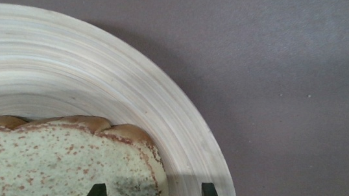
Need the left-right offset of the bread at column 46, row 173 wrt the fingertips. left 0.070 metres
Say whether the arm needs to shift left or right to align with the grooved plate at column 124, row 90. left
